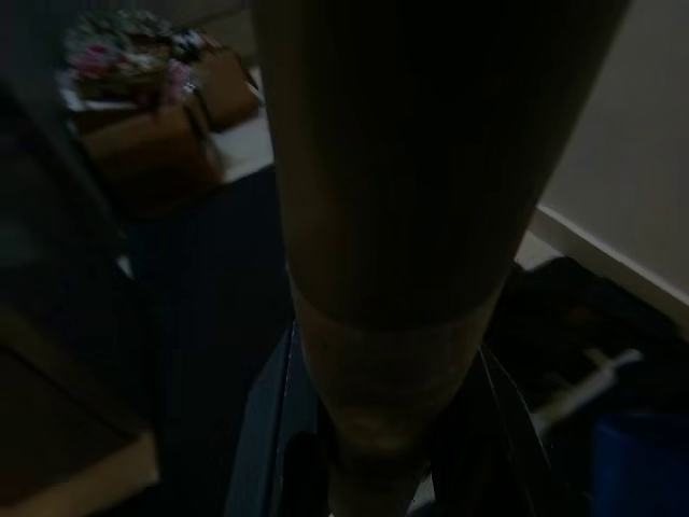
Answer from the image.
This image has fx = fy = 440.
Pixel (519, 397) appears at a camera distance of 8.1 cm.
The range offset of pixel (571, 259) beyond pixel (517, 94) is 97.2 cm.
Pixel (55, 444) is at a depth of 82.9 cm.
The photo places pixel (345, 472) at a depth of 8.0 cm.
